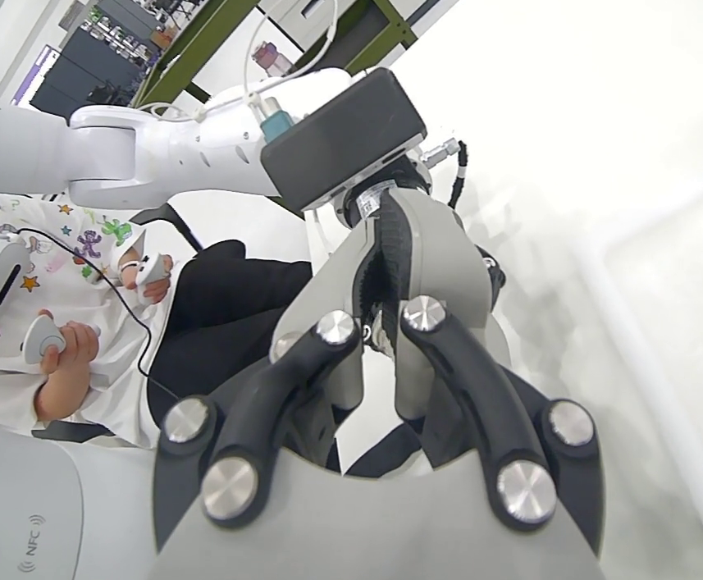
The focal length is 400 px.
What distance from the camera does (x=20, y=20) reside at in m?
4.869

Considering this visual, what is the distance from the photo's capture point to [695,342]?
0.195m

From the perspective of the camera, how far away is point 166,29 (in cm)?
434.2

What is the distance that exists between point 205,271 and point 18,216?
362 mm

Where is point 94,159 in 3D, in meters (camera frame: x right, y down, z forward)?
(-0.256, -0.128, 0.388)

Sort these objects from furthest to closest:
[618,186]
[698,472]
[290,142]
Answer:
[618,186] → [698,472] → [290,142]

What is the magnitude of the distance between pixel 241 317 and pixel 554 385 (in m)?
0.661

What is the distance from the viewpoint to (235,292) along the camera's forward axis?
0.835 metres

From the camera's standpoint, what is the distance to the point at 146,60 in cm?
436.0

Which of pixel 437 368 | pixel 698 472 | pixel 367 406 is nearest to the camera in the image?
pixel 437 368

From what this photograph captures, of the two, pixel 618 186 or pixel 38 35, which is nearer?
pixel 618 186

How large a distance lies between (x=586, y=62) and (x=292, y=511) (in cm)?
42.5

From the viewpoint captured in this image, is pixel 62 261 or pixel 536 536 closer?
pixel 536 536

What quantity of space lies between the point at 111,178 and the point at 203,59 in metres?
0.690

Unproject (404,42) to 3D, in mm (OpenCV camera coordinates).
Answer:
(125, -632, 897)

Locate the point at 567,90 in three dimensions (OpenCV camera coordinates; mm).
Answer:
(207, -190, 327)

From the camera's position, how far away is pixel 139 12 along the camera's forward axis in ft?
13.686

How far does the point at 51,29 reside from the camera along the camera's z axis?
5.019m

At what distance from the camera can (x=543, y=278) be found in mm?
305

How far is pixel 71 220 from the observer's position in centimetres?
83.3

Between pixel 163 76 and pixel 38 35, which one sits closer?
pixel 163 76

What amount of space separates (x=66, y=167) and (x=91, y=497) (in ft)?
0.997
